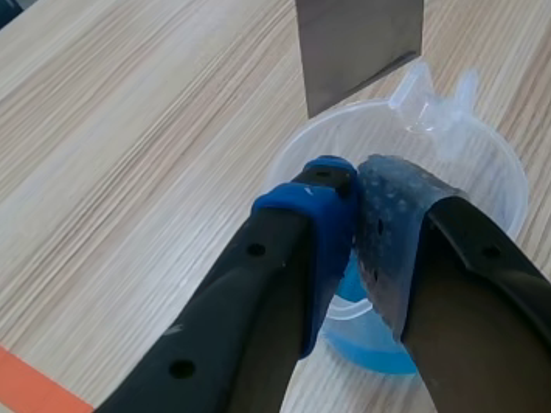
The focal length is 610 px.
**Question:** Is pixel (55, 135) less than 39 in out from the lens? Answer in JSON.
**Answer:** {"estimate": true}

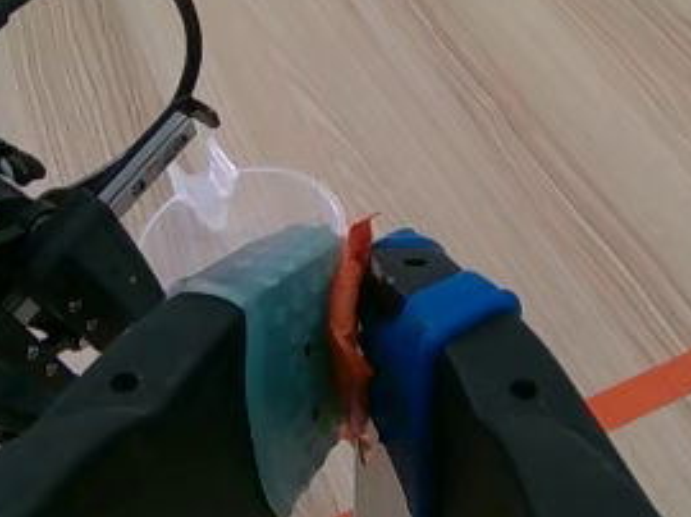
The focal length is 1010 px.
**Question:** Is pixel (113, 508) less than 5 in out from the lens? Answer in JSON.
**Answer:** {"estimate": true}

